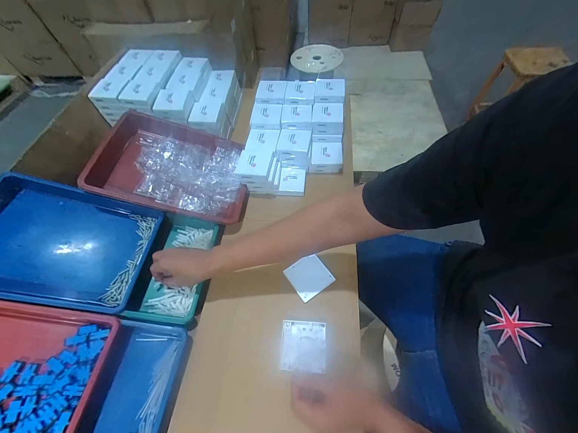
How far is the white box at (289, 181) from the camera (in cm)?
67.8
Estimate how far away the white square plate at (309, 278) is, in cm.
54.7
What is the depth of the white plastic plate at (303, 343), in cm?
47.5
